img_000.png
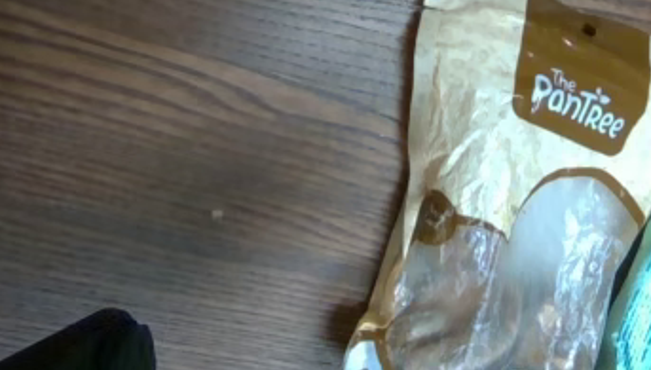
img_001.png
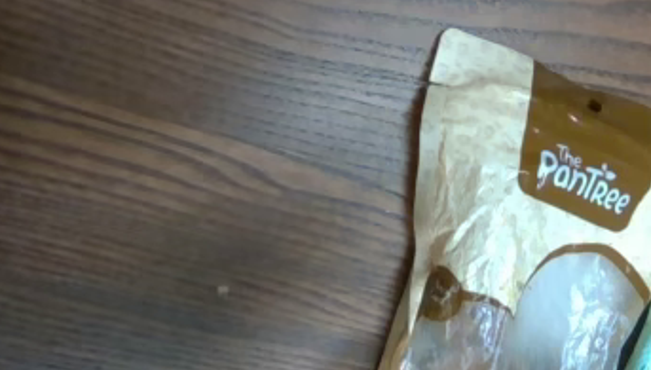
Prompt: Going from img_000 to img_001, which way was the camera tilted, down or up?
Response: up

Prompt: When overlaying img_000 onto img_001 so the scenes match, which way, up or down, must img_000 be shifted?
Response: down

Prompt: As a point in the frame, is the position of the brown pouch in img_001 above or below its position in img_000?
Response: below

